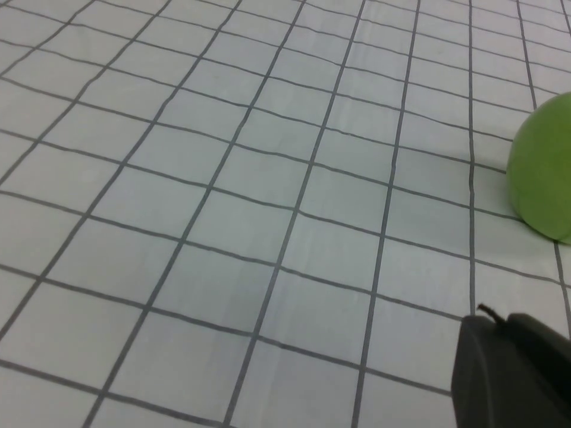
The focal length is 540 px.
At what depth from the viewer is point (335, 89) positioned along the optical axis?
36.6 cm

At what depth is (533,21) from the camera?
0.505m

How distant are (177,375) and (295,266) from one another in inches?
2.98

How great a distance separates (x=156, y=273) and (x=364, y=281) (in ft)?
0.317

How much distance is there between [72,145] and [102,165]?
22 millimetres

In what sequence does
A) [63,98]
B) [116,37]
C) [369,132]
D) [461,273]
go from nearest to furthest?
[461,273], [63,98], [369,132], [116,37]

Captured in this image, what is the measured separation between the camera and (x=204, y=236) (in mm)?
258

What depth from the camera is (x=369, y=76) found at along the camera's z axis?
384mm

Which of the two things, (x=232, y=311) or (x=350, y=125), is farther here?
(x=350, y=125)

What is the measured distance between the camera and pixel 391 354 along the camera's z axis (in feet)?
0.753

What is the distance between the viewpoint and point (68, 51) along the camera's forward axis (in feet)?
1.130

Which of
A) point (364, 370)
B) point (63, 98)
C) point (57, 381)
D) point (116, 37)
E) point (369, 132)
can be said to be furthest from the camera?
point (116, 37)

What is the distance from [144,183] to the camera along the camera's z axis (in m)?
0.276

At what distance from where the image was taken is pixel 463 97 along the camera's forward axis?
38.5 cm

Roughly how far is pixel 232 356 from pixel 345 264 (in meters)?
0.074

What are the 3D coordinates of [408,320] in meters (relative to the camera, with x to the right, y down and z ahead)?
(0.056, 0.048, 0.244)

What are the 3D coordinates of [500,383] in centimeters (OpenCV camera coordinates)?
(3.6, 2.8, 8.9)

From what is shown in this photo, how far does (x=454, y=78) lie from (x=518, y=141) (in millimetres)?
129

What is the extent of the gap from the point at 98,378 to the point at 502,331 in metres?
0.155

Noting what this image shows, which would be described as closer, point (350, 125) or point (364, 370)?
point (364, 370)

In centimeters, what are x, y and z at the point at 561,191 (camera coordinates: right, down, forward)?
(13.9, -1.1, 27.2)

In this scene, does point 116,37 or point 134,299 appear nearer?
point 134,299

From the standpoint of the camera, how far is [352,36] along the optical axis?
42.1 centimetres
